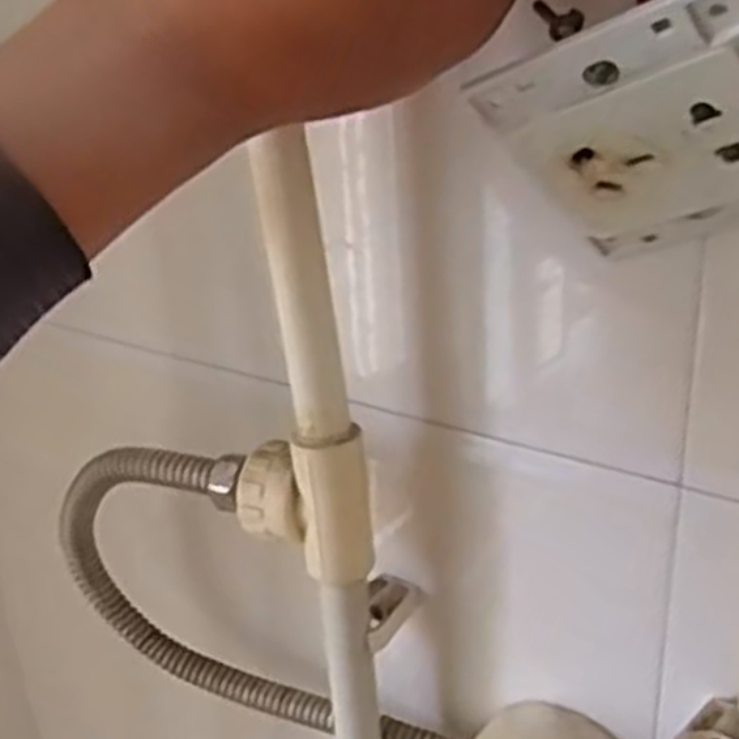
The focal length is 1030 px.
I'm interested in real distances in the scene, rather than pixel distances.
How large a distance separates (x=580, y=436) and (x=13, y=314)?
20.5cm

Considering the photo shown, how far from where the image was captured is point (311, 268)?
0.375m

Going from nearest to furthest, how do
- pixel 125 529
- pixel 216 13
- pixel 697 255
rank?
pixel 216 13
pixel 697 255
pixel 125 529

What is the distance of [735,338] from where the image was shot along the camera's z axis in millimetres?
329

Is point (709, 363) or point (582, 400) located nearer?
point (709, 363)

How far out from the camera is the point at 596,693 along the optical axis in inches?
16.29

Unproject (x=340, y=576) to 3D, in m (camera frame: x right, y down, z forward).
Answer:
(-0.012, 0.083, 0.408)

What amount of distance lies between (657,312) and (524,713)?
0.189 metres

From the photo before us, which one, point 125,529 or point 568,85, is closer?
point 568,85

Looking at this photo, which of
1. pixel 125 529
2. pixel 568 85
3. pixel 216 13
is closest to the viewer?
pixel 216 13

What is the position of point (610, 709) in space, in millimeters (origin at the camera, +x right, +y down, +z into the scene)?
(98, 139, 412)

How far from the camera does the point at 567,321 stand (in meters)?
0.365

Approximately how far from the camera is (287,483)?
403 millimetres

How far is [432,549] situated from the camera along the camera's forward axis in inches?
17.29

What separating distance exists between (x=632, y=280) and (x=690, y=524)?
0.090 m

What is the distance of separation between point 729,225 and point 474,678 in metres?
0.232

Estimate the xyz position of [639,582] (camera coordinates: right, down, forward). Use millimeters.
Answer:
(102, 81, 385)

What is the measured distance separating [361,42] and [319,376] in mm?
148

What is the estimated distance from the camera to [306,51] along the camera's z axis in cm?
25.9

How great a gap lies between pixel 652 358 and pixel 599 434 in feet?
0.124

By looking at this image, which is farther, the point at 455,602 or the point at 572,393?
the point at 455,602

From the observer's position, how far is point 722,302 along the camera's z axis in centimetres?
32.8

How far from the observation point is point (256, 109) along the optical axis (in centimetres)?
27.0
